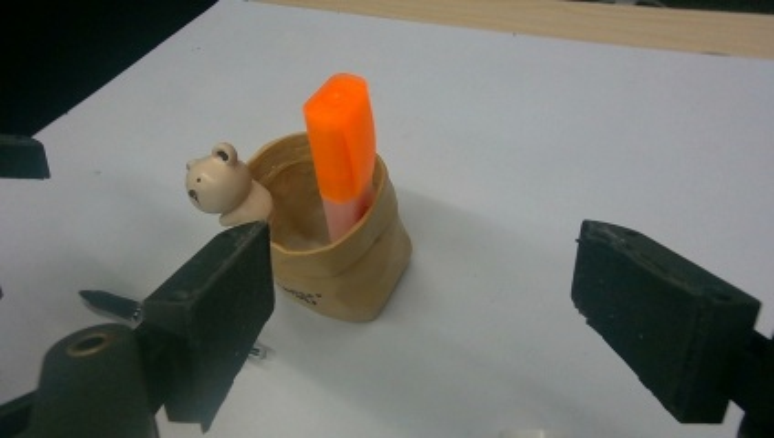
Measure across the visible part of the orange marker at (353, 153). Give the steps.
Physical size: about 2.2 cm
Edge pixels: (314, 161), (375, 149)
Size in the image = sqrt((375 - 314)^2 + (161 - 149)^2) = 62 px
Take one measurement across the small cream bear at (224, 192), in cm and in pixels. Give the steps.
Physical size: about 2.4 cm
Edge pixels: (201, 211), (248, 174)
Size in the image = sqrt((248 - 201)^2 + (211 - 174)^2) = 60 px
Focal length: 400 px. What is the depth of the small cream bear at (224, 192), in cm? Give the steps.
Distance = focal length * physical size / size in the image = 400 * 2.4 / 60 = 16.0 cm
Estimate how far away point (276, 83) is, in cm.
37.7
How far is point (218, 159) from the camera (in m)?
0.159
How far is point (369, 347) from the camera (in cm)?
20.6
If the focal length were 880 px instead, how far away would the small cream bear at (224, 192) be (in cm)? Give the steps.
Distance = focal length * physical size / size in the image = 880 * 2.4 / 60 = 35.2 cm
